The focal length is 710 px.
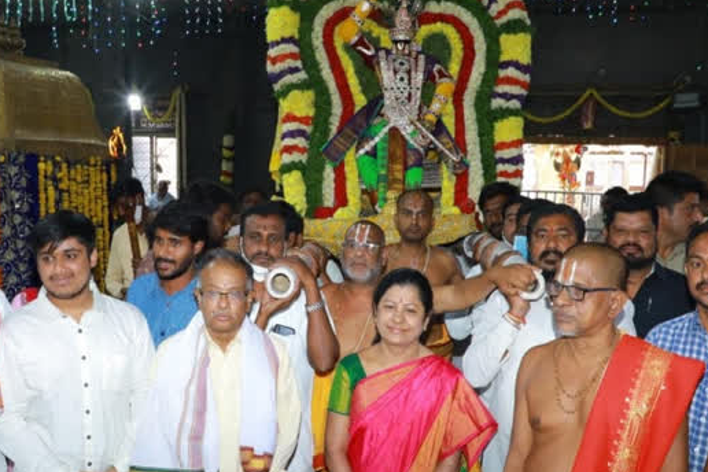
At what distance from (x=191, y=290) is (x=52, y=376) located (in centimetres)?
90

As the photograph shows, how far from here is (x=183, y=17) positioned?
14.9m

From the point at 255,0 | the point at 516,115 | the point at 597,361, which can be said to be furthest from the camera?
the point at 255,0

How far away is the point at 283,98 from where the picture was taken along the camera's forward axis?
19.6ft

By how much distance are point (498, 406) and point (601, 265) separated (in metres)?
0.92

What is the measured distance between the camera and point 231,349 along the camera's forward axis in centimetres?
253

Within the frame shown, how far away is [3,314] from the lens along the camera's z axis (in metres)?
2.63

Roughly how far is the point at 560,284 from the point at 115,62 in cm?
965

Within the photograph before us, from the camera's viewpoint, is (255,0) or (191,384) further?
(255,0)

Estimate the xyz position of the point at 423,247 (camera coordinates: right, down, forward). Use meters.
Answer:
(0.42, 0.07, 4.35)

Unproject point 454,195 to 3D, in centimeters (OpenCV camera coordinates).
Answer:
(90, -36, 641)

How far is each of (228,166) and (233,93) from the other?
5.16 ft

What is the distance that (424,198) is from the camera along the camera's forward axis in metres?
4.35

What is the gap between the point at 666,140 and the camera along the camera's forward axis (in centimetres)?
1365

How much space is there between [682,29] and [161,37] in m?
10.5

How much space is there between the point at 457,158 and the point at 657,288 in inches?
113

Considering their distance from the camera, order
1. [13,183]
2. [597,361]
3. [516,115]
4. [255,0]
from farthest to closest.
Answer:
[255,0], [516,115], [13,183], [597,361]

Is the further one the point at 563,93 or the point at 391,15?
the point at 563,93

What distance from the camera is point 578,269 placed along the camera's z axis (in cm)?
234

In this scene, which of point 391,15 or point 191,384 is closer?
point 191,384

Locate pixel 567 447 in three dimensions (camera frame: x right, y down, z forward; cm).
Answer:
(71, 71, 236)

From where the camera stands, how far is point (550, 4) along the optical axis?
1379 cm

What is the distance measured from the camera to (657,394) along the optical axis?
2279mm
